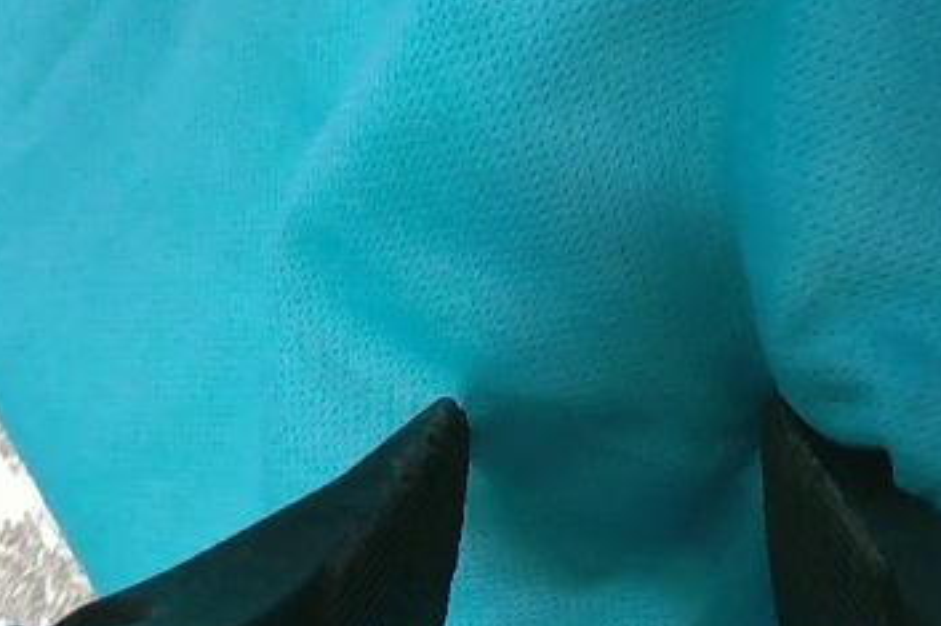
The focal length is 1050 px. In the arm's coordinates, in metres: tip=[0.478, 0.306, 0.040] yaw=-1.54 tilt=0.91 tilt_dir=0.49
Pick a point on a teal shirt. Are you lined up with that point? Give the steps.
Teal shirt: pixel (571, 62)
Going straight down, the gripper lands at: (612, 420)
Gap right in the picture ≈ 0.009 m (measured parallel to the ground, though from here the point appears left of the landing spot)
Gap up in the picture ≈ 0.048 m
Picture right, in the arm's axes = (cos(yaw), sin(yaw)) = (cos(-1.54), sin(-1.54)) = (0.031, -1.000)
Picture up, in the arm's axes = (-sin(yaw), cos(yaw)) = (1.000, 0.031)
Move = gap right × picture right + gap up × picture up = 0.009 × (0.031, -1.000) + 0.048 × (1.000, 0.031) = (0.048, -0.008) m
Goal = tip + move = (0.478, 0.306) + (0.048, -0.008) = (0.526, 0.298) m
Distance to move = √(0.048² + (-0.008)²) = 0.049 m
Lined up (within 0.02 m)? 0.049 ≥ 0.02, so no
